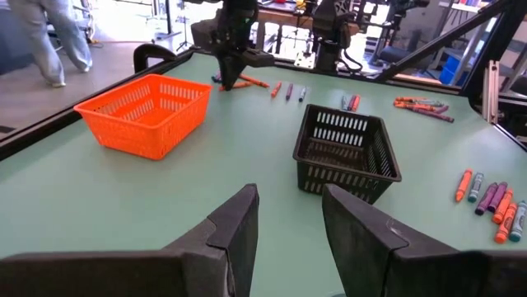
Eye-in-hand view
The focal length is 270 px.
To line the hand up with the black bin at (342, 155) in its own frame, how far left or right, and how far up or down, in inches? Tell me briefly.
Move 4.3 in right and 3.8 in down.

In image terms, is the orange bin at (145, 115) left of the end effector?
yep

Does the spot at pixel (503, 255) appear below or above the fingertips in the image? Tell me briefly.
The spot at pixel (503, 255) appears below the fingertips in the image.

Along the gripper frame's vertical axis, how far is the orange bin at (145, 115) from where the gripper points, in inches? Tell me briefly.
Go 1.7 in down.

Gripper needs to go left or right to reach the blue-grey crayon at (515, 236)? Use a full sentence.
Horizontally, the blue-grey crayon at (515, 236) is offset from the gripper to the right.

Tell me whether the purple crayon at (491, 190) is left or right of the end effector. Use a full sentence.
With the gripper as reference, the purple crayon at (491, 190) sits to the right.

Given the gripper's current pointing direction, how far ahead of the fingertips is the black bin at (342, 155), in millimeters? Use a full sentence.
Counting only the direction the gripper points, the black bin at (342, 155) is ahead of the jaw tips by 299 mm.

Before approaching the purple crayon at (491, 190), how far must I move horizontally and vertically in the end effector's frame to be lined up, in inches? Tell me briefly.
Shift 12.3 in right and 5.1 in down.

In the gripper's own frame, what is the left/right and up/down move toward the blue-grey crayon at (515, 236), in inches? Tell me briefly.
You'd move 11.1 in right and 5.8 in down.

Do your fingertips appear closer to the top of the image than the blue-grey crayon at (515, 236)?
Yep.

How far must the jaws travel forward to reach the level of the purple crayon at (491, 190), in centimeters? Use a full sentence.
Moving straight along its axis, the tool tip reaches the level of the purple crayon at (491, 190) after 24.2 cm.

